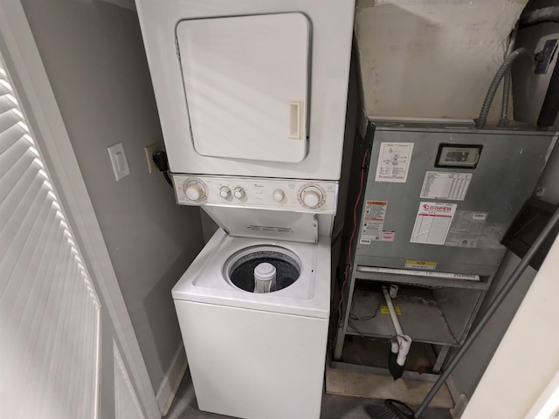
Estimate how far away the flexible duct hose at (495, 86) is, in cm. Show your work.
Edges: (531, 50), (475, 124)
Physical size ≈ 34.7 cm
Apparent size = √((531 − 475)² + (124 − 50)²) = 93 px
Focal length ≈ 270 px
Depth = focal length × physical size ÷ apparent size = 270 × 34.7 ÷ 93 = 100.7 cm
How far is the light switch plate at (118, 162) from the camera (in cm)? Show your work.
Edges: (114, 144), (123, 178)
Physical size ≈ 14.8 cm
Apparent size = √((123 − 114)² + (178 − 144)²) = 35 px
Depth = focal length × physical size ÷ apparent size = 270 × 14.8 ÷ 35 = 114.2 cm
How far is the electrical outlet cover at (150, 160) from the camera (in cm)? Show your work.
Edges: (152, 143), (158, 171)
Physical size ≈ 14.3 cm
Apparent size = √((158 − 152)² + (171 − 143)²) = 29 px
Depth = focal length × physical size ÷ apparent size = 270 × 14.3 ÷ 29 = 133.1 cm
